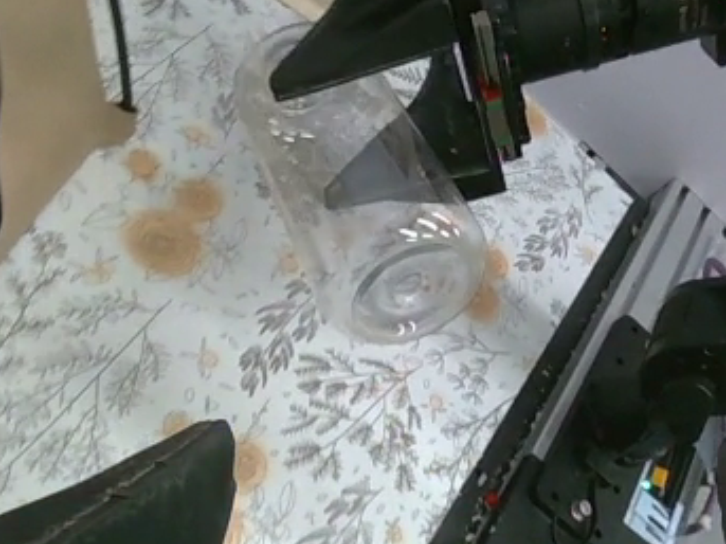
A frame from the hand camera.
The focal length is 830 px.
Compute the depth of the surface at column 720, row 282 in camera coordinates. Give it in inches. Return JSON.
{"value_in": 19.7}
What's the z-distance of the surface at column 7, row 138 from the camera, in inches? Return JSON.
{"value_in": 16.4}
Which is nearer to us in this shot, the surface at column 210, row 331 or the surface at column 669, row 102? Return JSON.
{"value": "surface at column 210, row 331"}
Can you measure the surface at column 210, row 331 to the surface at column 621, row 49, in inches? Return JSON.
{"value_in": 10.8}
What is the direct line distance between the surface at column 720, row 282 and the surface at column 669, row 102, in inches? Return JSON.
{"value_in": 12.3}
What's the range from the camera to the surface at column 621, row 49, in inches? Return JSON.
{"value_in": 14.4}
